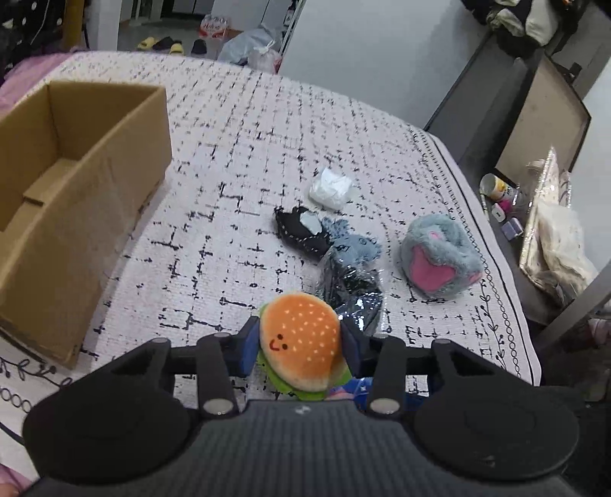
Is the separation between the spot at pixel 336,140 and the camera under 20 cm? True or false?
False.

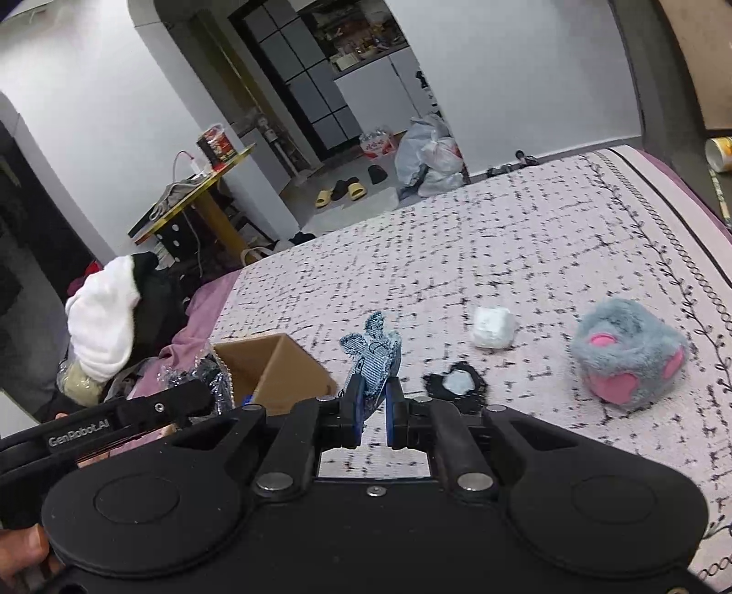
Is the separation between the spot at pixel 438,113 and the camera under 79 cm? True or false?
False.

